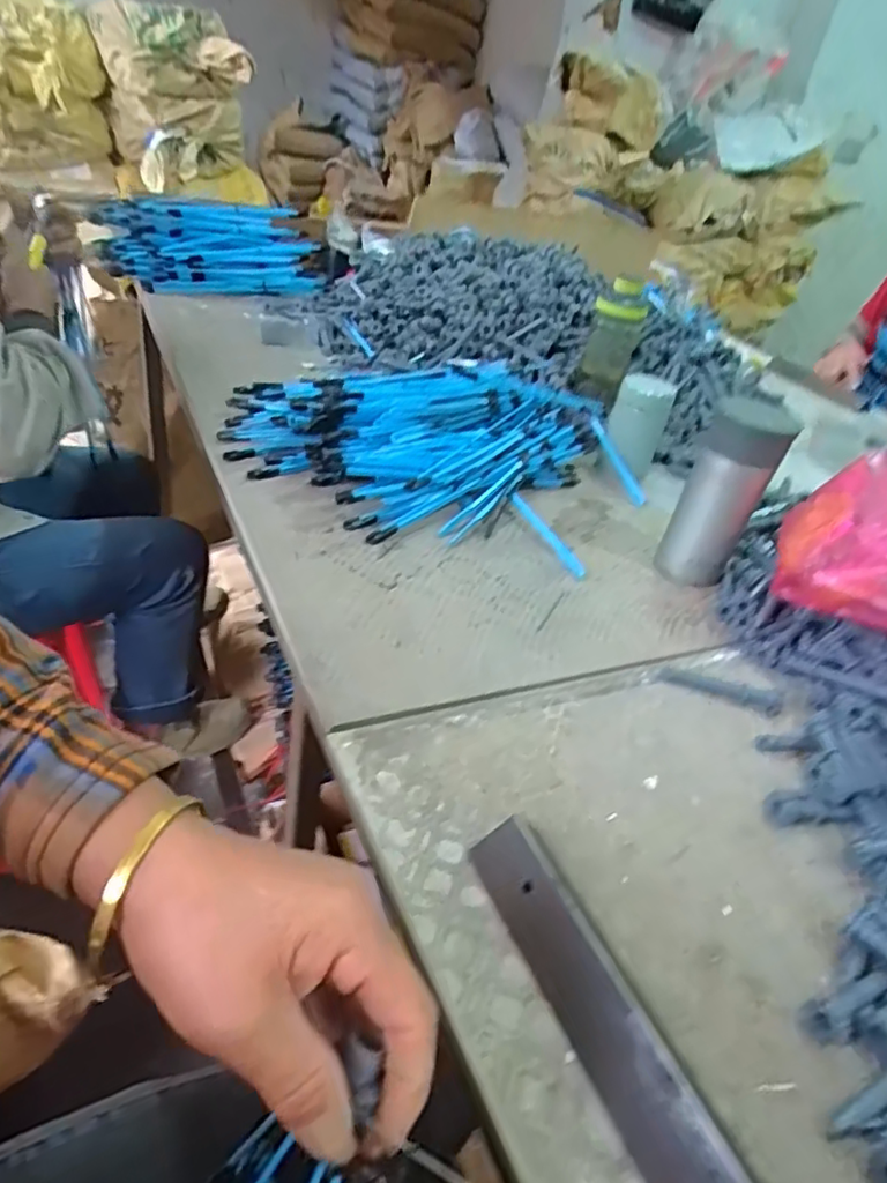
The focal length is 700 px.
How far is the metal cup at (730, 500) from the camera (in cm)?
65.7
